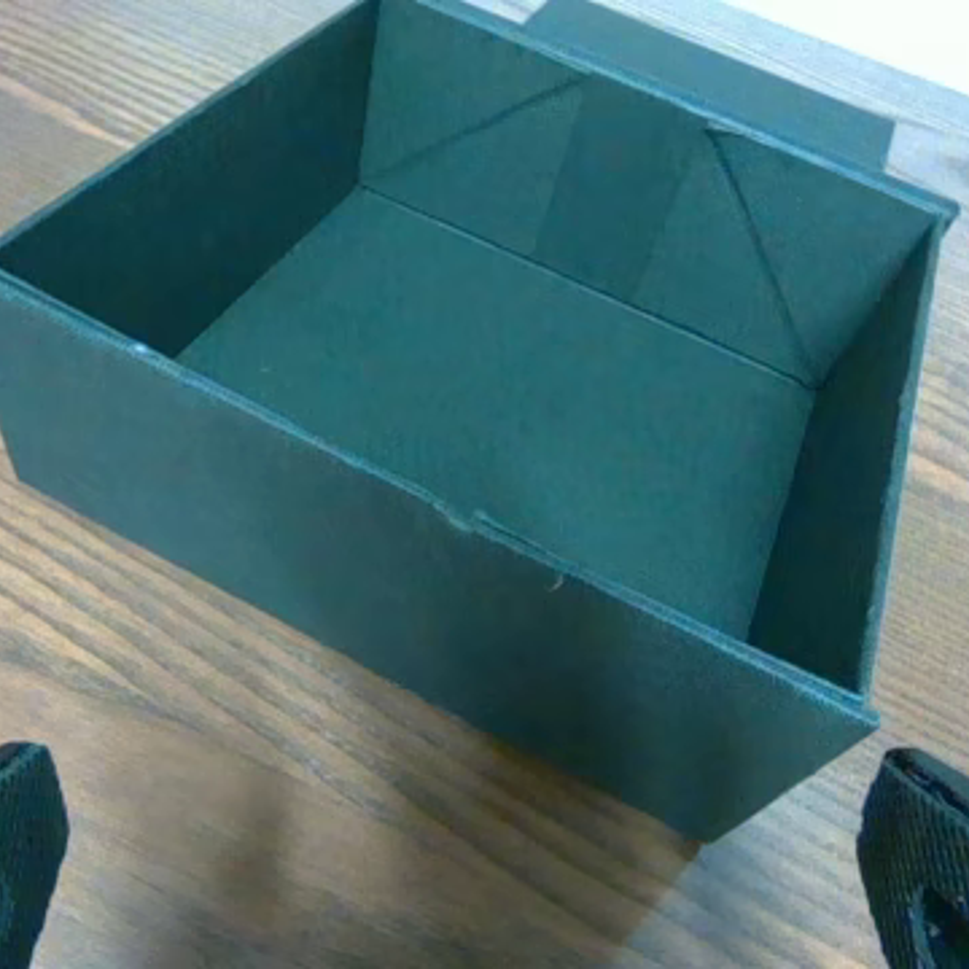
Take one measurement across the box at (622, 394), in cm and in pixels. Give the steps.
True size ~ 19.5 cm
Edges: (140, 147), (890, 532)
Apparent size = sqrt((890 - 140)**2 + (532 - 147)**2) = 843 px
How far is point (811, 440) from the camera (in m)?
0.289
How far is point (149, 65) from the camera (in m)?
0.377
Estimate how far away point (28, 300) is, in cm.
17.4
